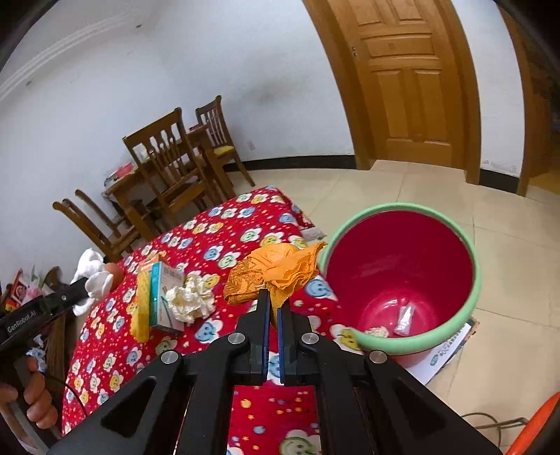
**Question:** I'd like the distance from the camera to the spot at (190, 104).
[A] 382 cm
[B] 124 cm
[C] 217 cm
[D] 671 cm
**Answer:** C

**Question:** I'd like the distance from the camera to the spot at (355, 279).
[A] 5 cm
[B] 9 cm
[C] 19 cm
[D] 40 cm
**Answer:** D

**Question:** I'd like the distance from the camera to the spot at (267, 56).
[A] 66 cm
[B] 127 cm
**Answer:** B

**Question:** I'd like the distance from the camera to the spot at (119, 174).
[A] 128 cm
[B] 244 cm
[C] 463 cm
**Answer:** A

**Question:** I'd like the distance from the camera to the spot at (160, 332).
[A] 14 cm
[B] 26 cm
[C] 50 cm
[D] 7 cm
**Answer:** B

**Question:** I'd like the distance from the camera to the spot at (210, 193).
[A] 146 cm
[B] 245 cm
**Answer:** A

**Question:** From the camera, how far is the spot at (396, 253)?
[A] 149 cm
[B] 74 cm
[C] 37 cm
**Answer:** C

